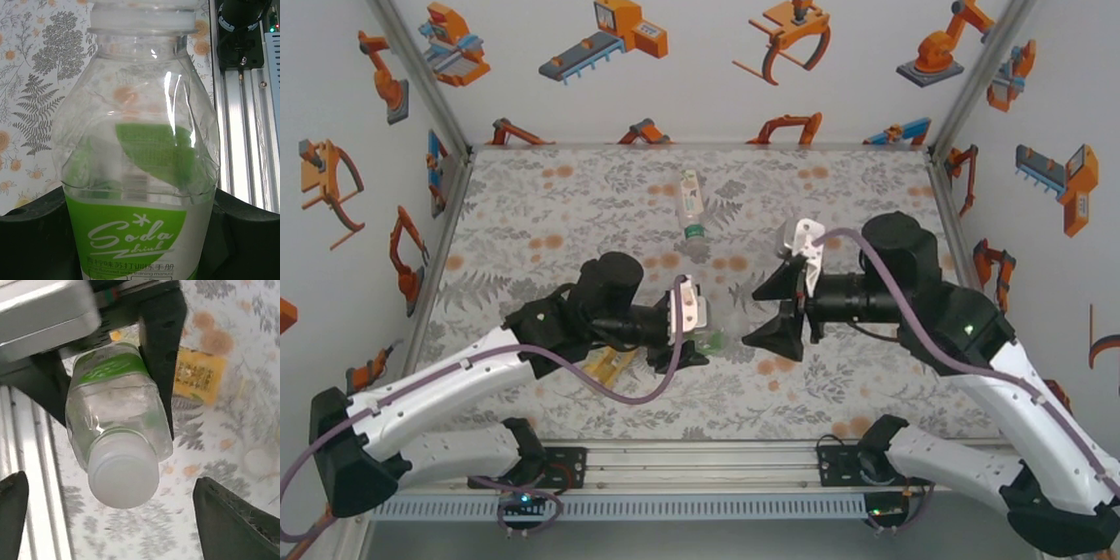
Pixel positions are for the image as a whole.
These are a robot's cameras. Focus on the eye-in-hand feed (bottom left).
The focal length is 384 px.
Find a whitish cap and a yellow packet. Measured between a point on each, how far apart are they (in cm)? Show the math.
Whitish cap: at (257, 461), depth ≈ 48.2 cm
Yellow packet: at (200, 373), depth ≈ 46.7 cm
Gap across the image ≈ 13.1 cm
Depth gap = 48.2 - 46.7 = 1.5 cm
Total distance = √(gap across the image² + depth gap²) = √(13.1² + 1.5²) = 13.2 cm
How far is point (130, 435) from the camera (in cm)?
18.3
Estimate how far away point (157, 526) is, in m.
0.467
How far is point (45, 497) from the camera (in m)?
0.493
